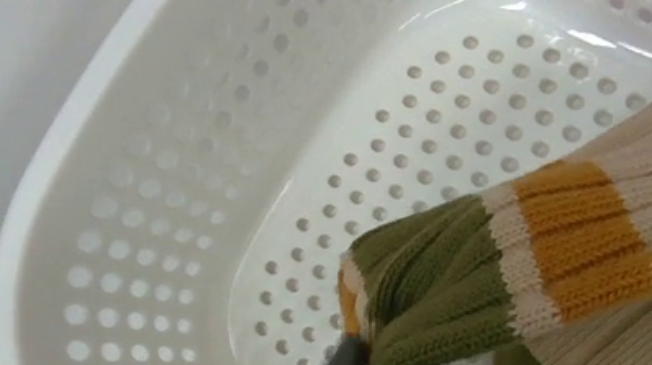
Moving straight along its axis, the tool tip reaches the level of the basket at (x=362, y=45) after 146 millimetres.
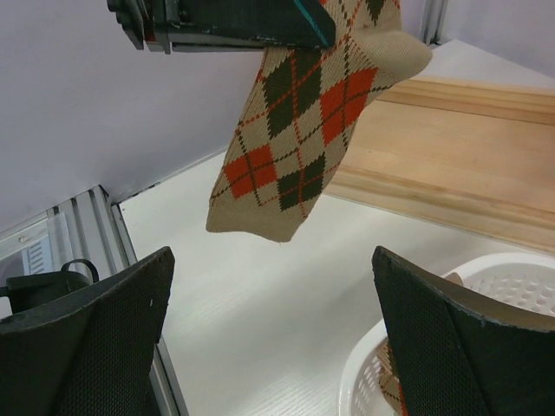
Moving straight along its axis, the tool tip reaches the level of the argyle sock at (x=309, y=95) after 90 millimetres.
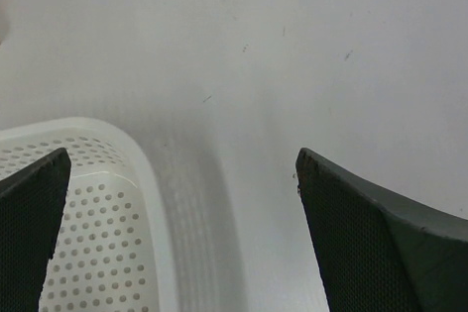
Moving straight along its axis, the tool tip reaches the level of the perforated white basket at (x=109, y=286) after 12 millimetres.
